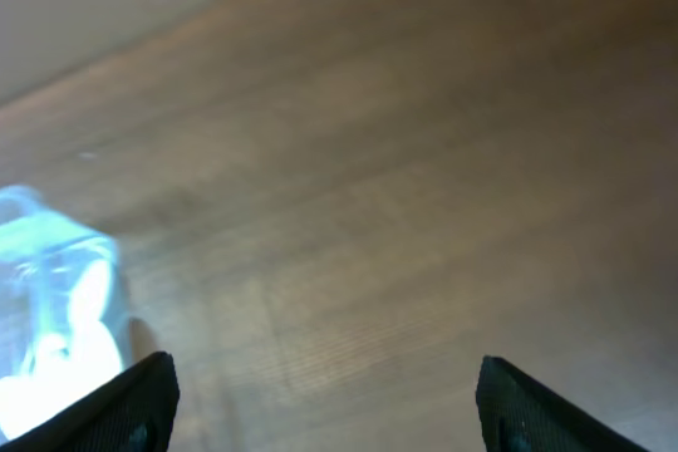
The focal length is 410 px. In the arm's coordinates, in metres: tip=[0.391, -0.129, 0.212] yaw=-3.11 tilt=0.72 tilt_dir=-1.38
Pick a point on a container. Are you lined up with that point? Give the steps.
Container: pixel (30, 340)
Going straight down, the gripper lands at: (369, 351)
Offset right in the picture ≈ -0.296 m
Offset up in the picture ≈ 0.006 m
Picture right, in the arm's axes = (cos(yaw), sin(yaw)) = (cos(-3.11), sin(-3.11)) = (-1.000, -0.032)
Picture up, in the arm's axes = (-sin(yaw), cos(yaw)) = (0.032, -1.000)
Move = offset right × picture right + offset up × picture up = -0.296 × (-1.000, -0.032) + 0.006 × (0.032, -1.000) = (0.296, 0.003) m
Goal = tip + move = (0.391, -0.129) + (0.296, 0.003) = (0.687, -0.126) m
Length of the move = √(0.296² + 0.003²) = 0.296 m
Lined up (within 0.02 m)? 0.296 ≥ 0.02, so no
